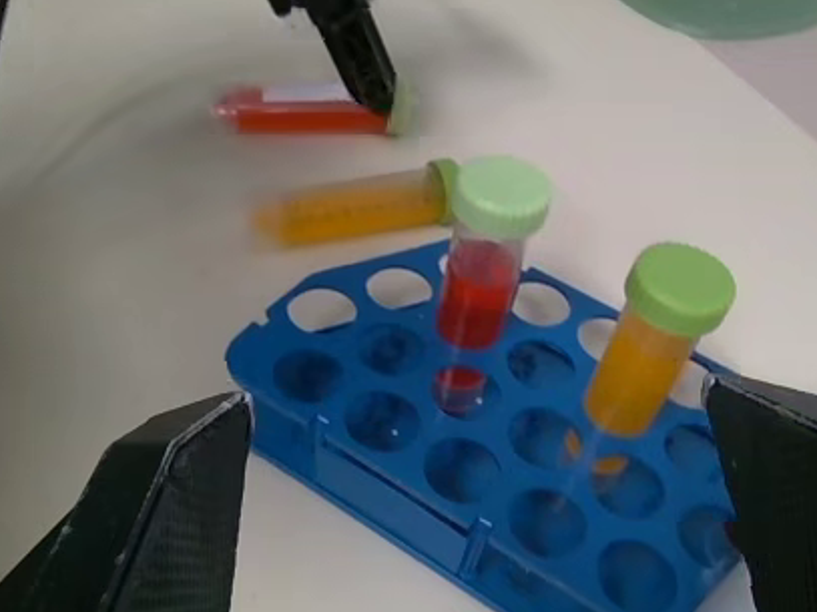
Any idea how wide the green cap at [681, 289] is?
About 3.2 cm.
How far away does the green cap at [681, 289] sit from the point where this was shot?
About 25.2 cm.
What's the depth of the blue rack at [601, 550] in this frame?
About 26.8 cm.
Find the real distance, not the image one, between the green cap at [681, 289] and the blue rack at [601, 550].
About 9.0 cm.
